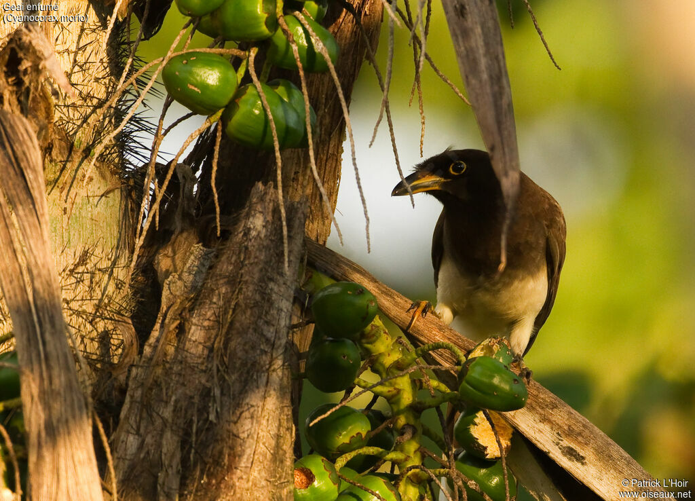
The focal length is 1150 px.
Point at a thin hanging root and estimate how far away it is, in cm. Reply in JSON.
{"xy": [345, 114], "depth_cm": 100.0}
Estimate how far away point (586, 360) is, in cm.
152.2
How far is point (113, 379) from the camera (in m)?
1.065
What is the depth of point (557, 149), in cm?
165.2
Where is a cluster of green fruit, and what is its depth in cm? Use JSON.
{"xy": [345, 419], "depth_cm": 110.9}
